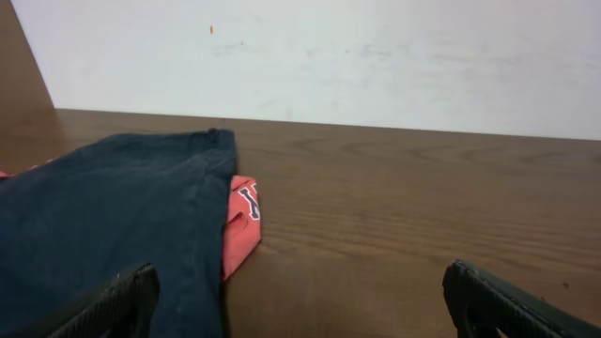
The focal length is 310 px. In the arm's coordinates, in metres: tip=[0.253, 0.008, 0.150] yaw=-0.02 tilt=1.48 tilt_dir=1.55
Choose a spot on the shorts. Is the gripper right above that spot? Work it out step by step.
Shorts: pixel (103, 216)
Where the gripper would land: below the image
Gap right in the image: about -0.186 m
Gap up in the image: about 0.163 m
Image right, in the arm's axes = (cos(yaw), sin(yaw)) = (cos(-0.02), sin(-0.02)) = (1.000, -0.020)
Image up, in the arm's axes = (-sin(yaw), cos(yaw)) = (0.020, 1.000)
Move = gap right * image right + gap up * image up = -0.186 * (1.000, -0.020) + 0.163 * (0.020, 1.000) = (-0.183, 0.167) m
New position = tip + move = (0.253, 0.008) + (-0.183, 0.167) = (0.070, 0.175) m
Distance to move = sqrt((-0.183)^2 + 0.167^2) = 0.248 m
Lined up (within 0.02 m)? 0.248 >= 0.02, so no
